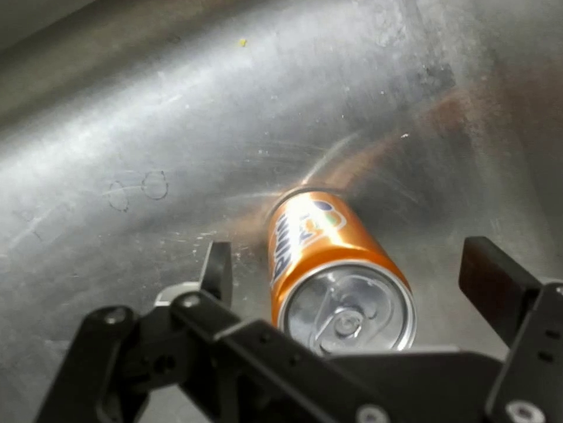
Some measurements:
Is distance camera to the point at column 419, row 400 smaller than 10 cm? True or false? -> True.
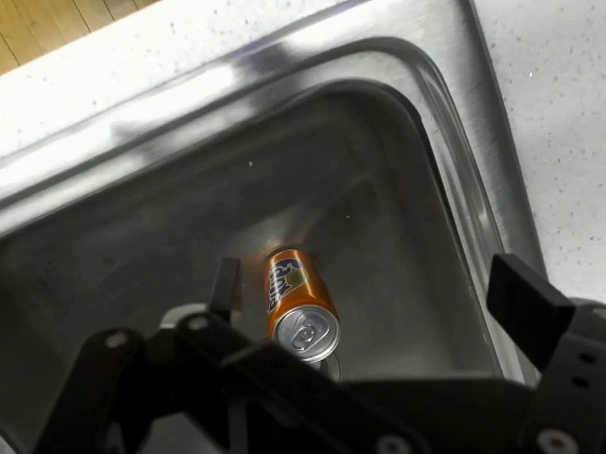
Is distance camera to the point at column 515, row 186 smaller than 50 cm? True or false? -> True.
